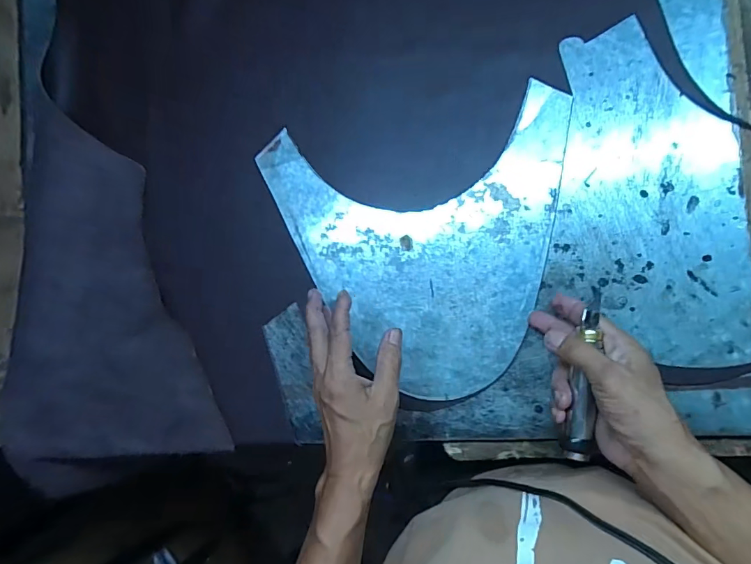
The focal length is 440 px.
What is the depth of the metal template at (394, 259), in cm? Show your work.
Edges: (569, 94), (402, 392)
Actual span ≈ 34.6 cm
Span in pixels = √((569 − 402)² + (392 − 94)²) = 342 px
Depth = focal length × actual span ÷ span in pixels = 440 × 34.6 ÷ 342 = 44.5 cm
